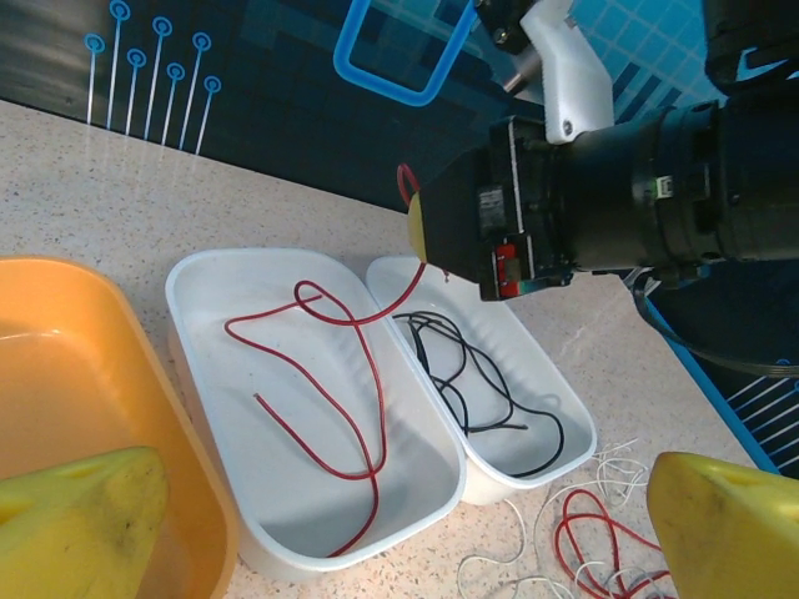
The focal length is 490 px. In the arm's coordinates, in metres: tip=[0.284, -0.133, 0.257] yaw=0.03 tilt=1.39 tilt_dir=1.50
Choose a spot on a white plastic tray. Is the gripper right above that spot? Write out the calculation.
White plastic tray: pixel (301, 512)
Going straight down, the gripper lands: below the image
Error right in the image ≈ 0.044 m
Error up in the image ≈ 0.111 m
Image right, in the arm's axes = (cos(yaw), sin(yaw)) = (cos(0.03), sin(0.03)) = (1.000, 0.030)
Image up, in the arm's axes = (-sin(yaw), cos(yaw)) = (-0.030, 1.000)
Move = error right · image right + error up · image up = 0.044 · (1.000, 0.030) + 0.111 · (-0.030, 1.000) = (0.041, 0.112) m
New position = tip + move = (0.284, -0.133) + (0.041, 0.112) = (0.325, -0.021) m
Distance to move = √(0.041² + 0.112²) = 0.119 m
Lined up (within 0.02 m)? 0.119 ≥ 0.02, so no
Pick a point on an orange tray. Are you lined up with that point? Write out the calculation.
Orange tray: pixel (88, 389)
Going straight down, the gripper lands: below the image
Error right in the image ≈ -0.113 m
Error up in the image ≈ 0.155 m
Image right, in the arm's axes = (cos(yaw), sin(yaw)) = (cos(0.03), sin(0.03)) = (1.000, 0.030)
Image up, in the arm's axes = (-sin(yaw), cos(yaw)) = (-0.030, 1.000)
Move = error right · image right + error up · image up = -0.113 · (1.000, 0.030) + 0.155 · (-0.030, 1.000) = (-0.118, 0.152) m
New position = tip + move = (0.284, -0.133) + (-0.118, 0.152) = (0.166, 0.019) m
Distance to move = √((-0.118)² + 0.152²) = 0.192 m
Lined up (within 0.02 m)? 0.192 ≥ 0.02, so no
